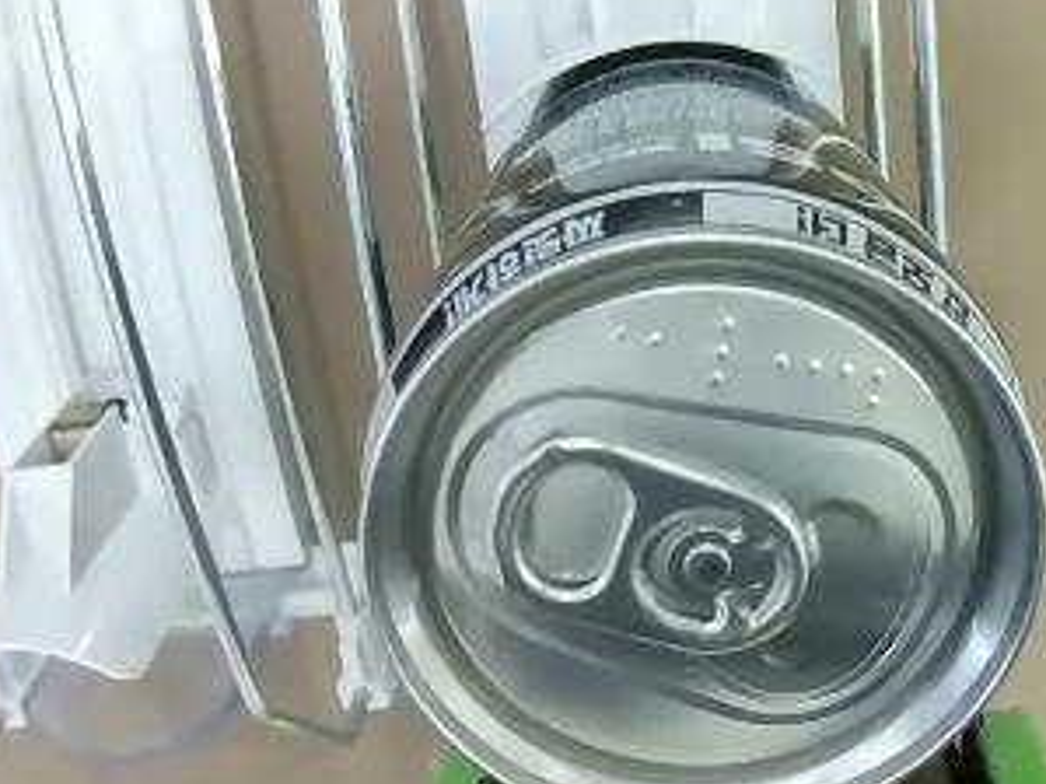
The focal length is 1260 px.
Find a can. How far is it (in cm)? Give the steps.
Position in the image: (704, 498)
Opposite edges: (401, 675), (946, 266)
Size in pixels = sqrt((946 - 401)^2 + (675 - 266)^2) = 681 px
Real size ≈ 5.4 cm
Distance = focal length * real size / size in pixels = 1260 * 5.4 / 681 = 10.0 cm
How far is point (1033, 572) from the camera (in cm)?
9.7
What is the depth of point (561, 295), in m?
0.093
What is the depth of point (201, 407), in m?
0.240
